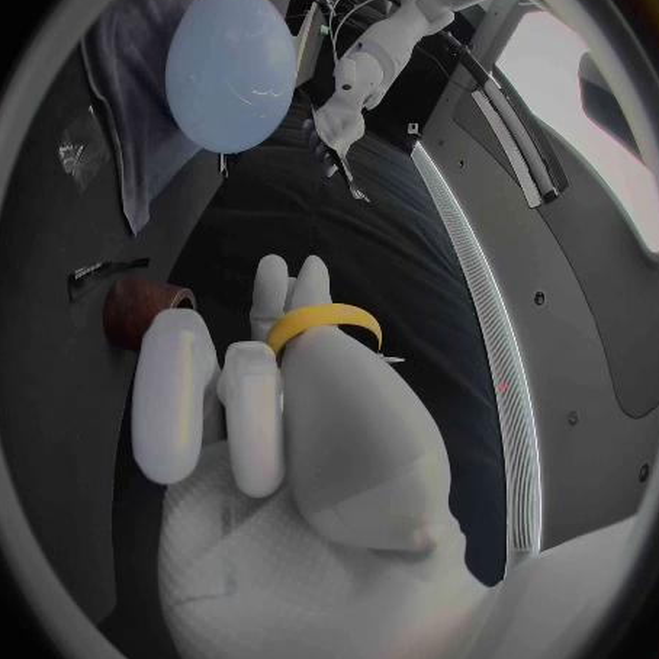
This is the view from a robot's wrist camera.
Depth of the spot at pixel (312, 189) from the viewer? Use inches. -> 41.5
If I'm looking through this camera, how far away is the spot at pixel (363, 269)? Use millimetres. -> 972
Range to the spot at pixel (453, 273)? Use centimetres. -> 139.4
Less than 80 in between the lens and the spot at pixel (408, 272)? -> yes
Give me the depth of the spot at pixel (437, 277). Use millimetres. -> 1260
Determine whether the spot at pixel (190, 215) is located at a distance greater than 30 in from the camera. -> no
